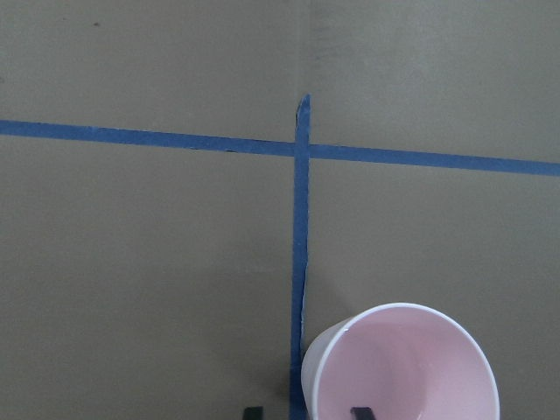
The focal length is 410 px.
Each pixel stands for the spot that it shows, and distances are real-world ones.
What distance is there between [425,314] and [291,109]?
0.156 metres

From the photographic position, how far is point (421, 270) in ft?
0.859

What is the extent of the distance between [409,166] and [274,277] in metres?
0.119

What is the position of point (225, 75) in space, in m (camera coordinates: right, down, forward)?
(-0.038, -0.093, 0.278)

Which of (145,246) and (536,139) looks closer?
(145,246)

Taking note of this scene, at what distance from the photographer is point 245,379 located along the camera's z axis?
0.771 feet

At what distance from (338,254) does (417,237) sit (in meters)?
0.055

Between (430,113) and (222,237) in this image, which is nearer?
(222,237)

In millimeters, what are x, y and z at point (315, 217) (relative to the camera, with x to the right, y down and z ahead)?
(23, 3, 262)

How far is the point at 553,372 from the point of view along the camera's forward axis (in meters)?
0.256

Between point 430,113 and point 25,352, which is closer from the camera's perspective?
point 25,352

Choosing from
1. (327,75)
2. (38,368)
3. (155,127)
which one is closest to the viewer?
(38,368)

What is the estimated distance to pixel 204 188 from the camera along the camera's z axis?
0.847ft

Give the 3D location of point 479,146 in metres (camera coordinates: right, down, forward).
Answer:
(0.141, -0.047, 0.288)

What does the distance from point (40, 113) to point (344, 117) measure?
19.8 centimetres

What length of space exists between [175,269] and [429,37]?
0.816ft

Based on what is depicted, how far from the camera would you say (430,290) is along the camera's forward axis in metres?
0.260

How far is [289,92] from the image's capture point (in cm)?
28.1

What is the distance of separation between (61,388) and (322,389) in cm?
14.5

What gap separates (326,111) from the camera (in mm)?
281

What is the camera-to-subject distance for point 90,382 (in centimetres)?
22.5

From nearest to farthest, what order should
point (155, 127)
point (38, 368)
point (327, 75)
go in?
point (38, 368) < point (155, 127) < point (327, 75)

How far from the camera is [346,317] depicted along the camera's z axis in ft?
0.819
